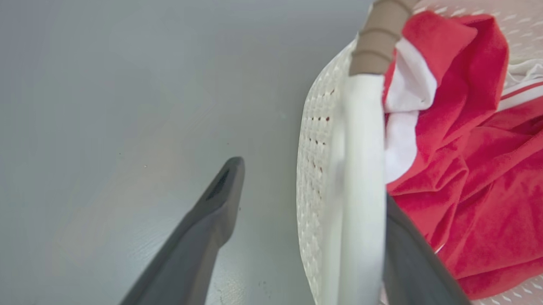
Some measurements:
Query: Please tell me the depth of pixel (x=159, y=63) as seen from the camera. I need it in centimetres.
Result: 20.9
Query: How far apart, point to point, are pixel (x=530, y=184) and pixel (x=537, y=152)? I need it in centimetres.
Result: 2.4
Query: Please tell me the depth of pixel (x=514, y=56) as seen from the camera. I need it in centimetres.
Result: 18.6
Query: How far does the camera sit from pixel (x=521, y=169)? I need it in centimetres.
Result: 17.8
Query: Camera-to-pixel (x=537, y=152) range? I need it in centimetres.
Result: 17.8
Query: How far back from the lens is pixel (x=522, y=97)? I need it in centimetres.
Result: 18.6
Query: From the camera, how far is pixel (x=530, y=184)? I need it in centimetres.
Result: 17.7
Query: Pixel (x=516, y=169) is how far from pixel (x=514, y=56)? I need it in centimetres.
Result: 8.7
